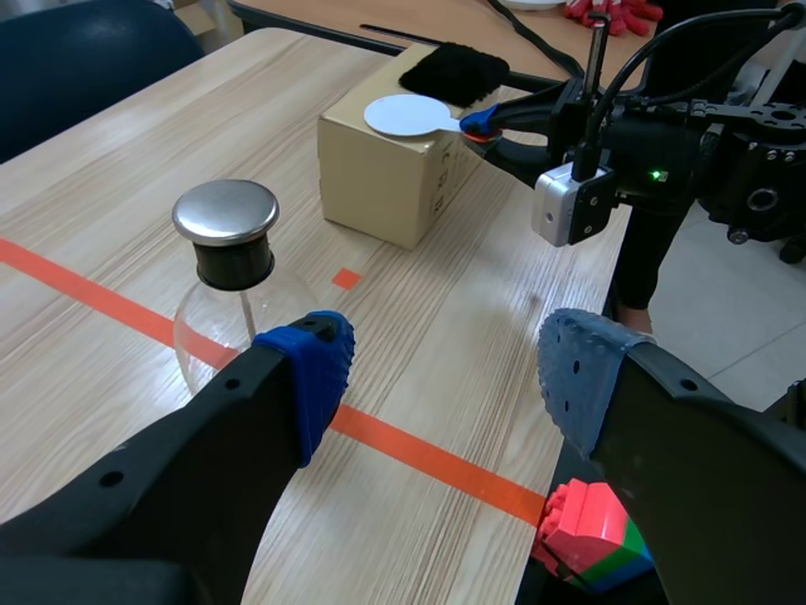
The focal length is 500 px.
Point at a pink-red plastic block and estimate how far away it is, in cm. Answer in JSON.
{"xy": [583, 526], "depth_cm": 26.5}
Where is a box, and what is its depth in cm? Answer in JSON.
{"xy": [384, 185], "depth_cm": 41.4}
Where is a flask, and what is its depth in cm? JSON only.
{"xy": [244, 296], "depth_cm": 26.4}
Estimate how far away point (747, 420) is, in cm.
7.6
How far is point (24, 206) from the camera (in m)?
0.458
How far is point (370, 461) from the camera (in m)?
0.320
